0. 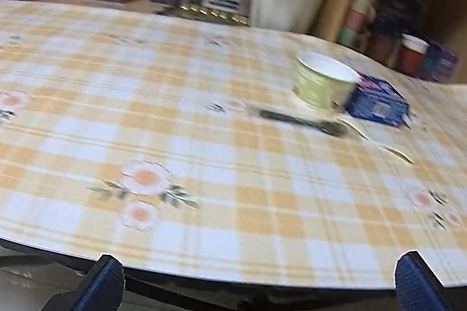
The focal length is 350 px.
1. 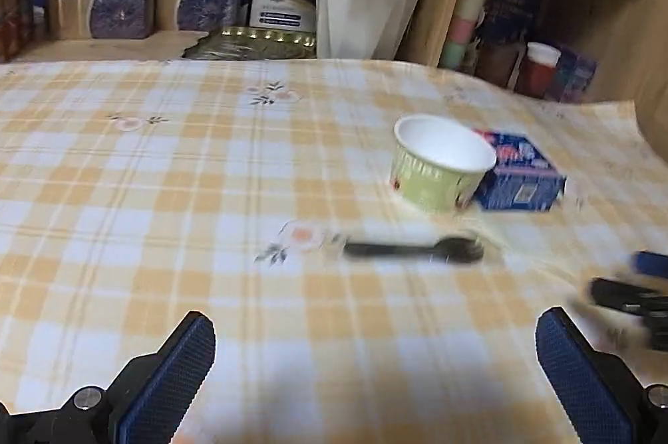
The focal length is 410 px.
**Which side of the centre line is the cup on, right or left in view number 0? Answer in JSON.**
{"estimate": "right"}

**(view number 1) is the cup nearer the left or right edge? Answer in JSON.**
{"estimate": "right"}

